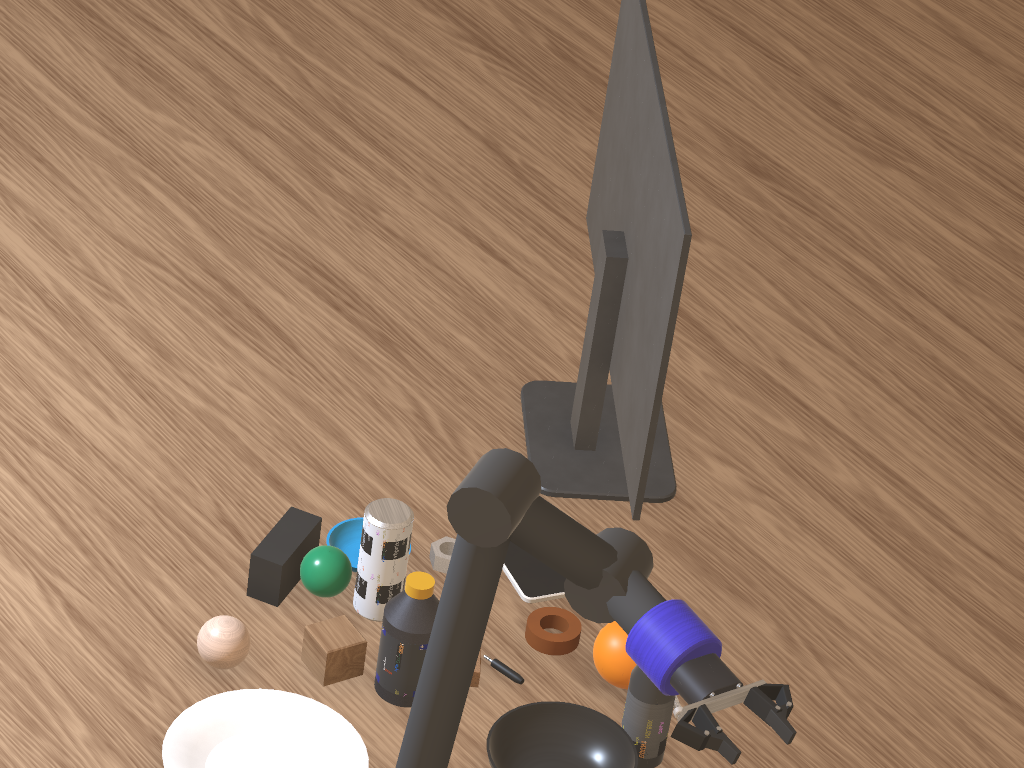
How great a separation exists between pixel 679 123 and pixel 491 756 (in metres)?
1.39

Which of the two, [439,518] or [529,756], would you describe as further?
[439,518]

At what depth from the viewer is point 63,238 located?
169.73 inches

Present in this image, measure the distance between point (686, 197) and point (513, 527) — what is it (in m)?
1.55

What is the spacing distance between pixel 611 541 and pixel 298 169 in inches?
54.49

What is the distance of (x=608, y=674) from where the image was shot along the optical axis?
3.71m

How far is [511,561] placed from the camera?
152.89 inches

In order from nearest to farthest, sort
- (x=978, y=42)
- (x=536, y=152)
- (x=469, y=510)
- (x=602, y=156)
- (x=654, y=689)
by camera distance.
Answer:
(x=469, y=510)
(x=654, y=689)
(x=602, y=156)
(x=536, y=152)
(x=978, y=42)

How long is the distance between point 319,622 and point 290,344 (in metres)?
0.58

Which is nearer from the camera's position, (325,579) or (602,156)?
(325,579)

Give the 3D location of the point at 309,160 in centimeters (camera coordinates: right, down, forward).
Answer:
(-26.2, -29.0, 453.0)

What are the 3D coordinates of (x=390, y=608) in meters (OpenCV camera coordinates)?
(-0.126, 0.233, 3.631)

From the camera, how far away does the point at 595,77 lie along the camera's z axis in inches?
188.82

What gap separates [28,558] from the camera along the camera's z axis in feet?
12.45

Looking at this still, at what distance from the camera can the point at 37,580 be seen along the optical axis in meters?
3.77

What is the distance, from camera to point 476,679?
370.6cm

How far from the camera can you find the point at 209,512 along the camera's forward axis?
390.1cm

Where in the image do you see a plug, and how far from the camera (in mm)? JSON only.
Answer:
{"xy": [505, 670], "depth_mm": 3728}
